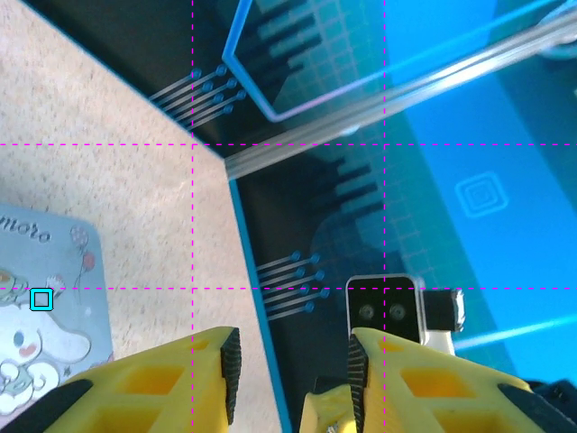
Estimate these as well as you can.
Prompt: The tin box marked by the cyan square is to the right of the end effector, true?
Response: no

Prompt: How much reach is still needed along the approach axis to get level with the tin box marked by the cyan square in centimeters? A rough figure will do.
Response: 10 cm from the fingertips.

